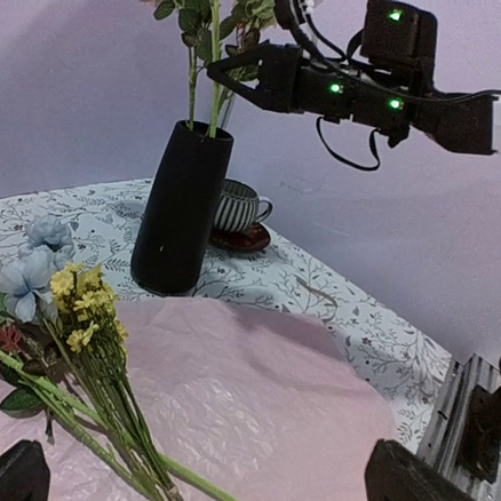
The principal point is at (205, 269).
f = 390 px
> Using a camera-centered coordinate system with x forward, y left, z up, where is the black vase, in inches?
(18.4, 1.6, 1.4)
